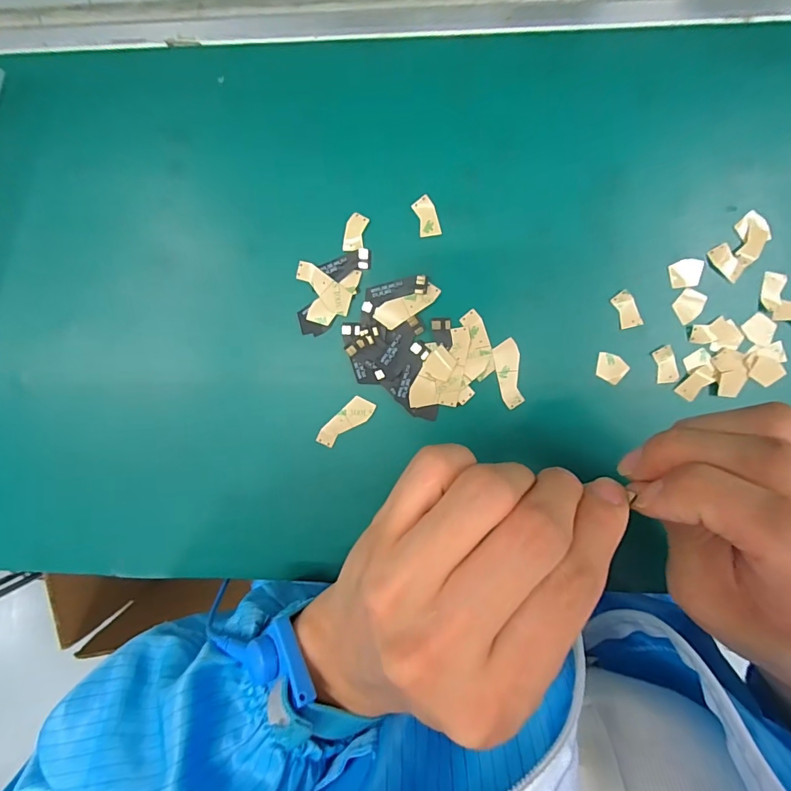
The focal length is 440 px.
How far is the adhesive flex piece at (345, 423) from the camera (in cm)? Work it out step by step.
Endpoints: (322, 445), (369, 401)
Physical size ≈ 3.7 cm
Apparent size = √((369 - 322)² + (445 - 401)²) = 64 px
Distance = focal length × physical size / apparent size = 440 × 3.7 / 64 = 25.4 cm
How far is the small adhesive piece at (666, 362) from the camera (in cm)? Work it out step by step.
Endpoints: (663, 346), (669, 384)
Physical size ≈ 2.1 cm
Apparent size = √((669 - 663)² + (384 - 346)²) = 38 px
Distance = focal length × physical size / apparent size = 440 × 2.1 / 38 = 24.3 cm
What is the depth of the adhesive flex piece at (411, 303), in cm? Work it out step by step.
Endpoints: (378, 322), (436, 287)
Physical size ≈ 3.7 cm
Apparent size = √((436 - 378)² + (322 - 287)²) = 68 px
Distance = focal length × physical size / apparent size = 440 × 3.7 / 68 = 23.9 cm
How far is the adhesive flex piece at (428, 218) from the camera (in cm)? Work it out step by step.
Endpoints: (422, 195), (435, 236)
Physical size ≈ 2.4 cm
Apparent size = √((435 - 422)² + (236 - 195)²) = 43 px
Distance = focal length × physical size / apparent size = 440 × 2.4 / 43 = 24.6 cm
